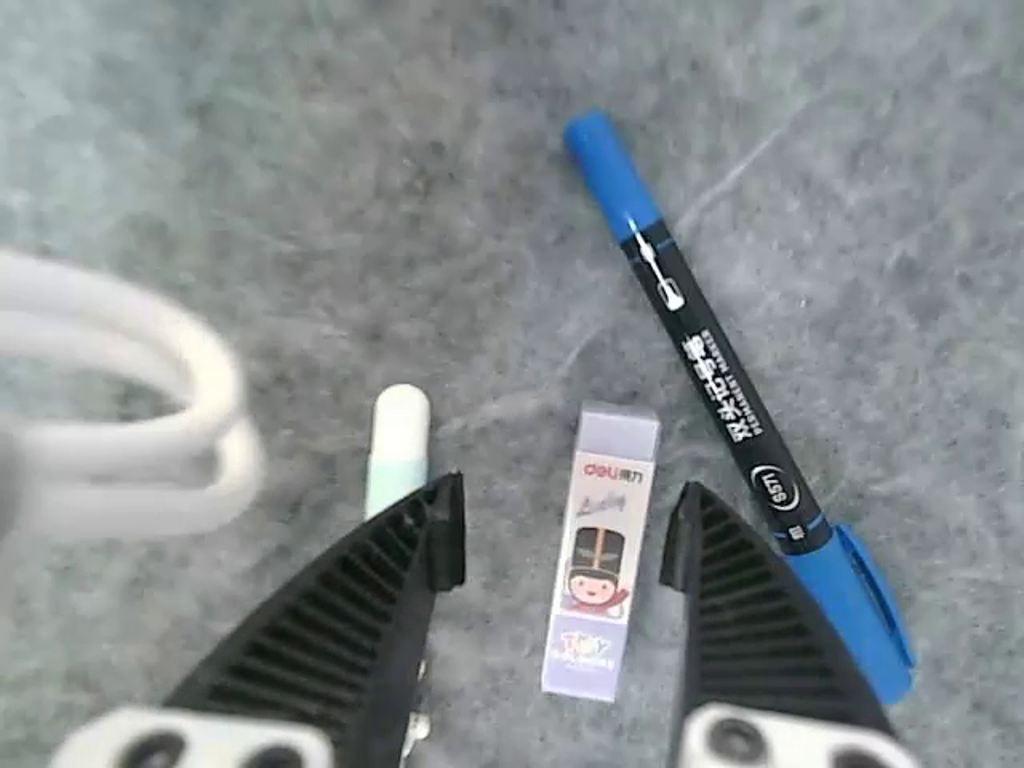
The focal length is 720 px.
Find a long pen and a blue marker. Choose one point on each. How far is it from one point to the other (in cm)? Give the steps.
Long pen: pixel (397, 450), depth ≈ 15.1 cm
Blue marker: pixel (728, 402), depth ≈ 14.6 cm
Offset across the image ≈ 6.9 cm
Depth offset = 15.1 − 14.6 = 0.5 cm
Distance = √(offset across the image² + depth offset²) = √(6.9² + 0.5²) = 6.9 cm
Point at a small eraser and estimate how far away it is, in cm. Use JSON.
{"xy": [600, 552], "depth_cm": 14.5}
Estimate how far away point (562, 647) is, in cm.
14.8
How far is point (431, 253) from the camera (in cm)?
15.1
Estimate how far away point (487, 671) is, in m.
0.161
